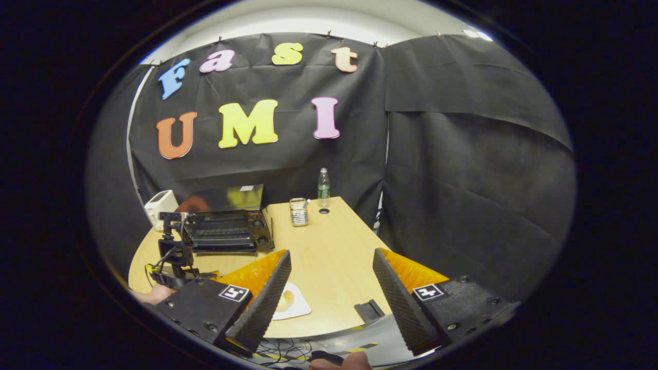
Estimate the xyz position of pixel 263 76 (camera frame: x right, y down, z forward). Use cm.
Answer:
(-40.8, -78.9, 72.4)

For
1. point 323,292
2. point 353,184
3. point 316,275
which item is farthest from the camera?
point 353,184

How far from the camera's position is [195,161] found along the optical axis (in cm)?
72.3

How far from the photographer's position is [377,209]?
1.273m

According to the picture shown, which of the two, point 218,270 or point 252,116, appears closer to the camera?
point 218,270

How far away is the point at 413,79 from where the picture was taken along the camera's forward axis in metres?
0.730

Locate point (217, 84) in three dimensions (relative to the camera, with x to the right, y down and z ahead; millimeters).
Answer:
(-689, -733, 621)

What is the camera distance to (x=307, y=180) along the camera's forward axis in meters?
1.019

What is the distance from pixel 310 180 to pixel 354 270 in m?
0.709

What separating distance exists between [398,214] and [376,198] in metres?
0.236

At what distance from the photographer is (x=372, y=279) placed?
390 millimetres

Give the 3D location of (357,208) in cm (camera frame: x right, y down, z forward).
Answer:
(20.9, 17.0, 121.4)

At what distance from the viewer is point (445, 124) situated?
0.641 m

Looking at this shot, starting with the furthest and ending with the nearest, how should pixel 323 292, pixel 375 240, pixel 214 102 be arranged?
pixel 214 102 > pixel 375 240 > pixel 323 292

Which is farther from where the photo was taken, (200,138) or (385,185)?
(385,185)

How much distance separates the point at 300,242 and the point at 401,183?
78.3cm

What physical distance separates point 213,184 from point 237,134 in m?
0.370

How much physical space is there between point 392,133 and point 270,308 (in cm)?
119.8

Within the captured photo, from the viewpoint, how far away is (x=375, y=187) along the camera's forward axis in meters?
1.200

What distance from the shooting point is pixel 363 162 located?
1108 mm

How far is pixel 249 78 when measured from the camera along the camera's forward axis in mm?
696

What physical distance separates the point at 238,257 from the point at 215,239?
117mm

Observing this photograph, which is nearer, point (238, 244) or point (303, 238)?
point (238, 244)
